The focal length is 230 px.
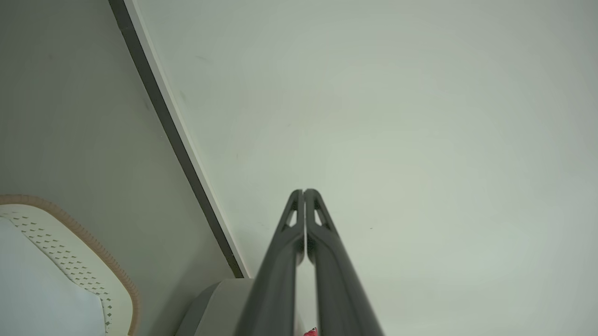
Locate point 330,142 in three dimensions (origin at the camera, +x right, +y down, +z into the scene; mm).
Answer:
(89, -104, 649)

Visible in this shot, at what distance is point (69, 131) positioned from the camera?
421 millimetres

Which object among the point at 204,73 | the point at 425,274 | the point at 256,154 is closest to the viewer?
the point at 204,73

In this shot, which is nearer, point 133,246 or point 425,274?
point 133,246

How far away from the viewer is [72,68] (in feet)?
1.414

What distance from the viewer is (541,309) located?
0.931m

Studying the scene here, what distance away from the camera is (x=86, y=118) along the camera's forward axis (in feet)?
1.487

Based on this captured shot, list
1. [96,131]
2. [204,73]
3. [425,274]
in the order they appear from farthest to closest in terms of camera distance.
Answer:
[425,274] → [204,73] → [96,131]

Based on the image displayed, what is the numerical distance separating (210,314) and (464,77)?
90.4cm

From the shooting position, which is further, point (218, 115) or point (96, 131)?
point (218, 115)

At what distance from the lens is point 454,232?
76.7 centimetres

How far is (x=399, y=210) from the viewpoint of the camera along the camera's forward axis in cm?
74.4

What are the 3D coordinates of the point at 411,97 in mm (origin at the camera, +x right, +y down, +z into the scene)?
(284, -205, 571)

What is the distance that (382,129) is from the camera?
617mm

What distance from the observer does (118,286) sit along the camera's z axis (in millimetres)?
357

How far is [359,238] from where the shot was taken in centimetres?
81.7

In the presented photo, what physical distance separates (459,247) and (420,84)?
1.963ft

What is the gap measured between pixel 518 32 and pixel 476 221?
0.545 metres

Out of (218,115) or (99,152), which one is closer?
(99,152)

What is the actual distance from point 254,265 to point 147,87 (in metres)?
0.741

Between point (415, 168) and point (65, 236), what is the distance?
0.766m

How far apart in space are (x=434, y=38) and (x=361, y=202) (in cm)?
47.8

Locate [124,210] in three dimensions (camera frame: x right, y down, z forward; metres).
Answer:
(-0.411, 0.076, 0.524)
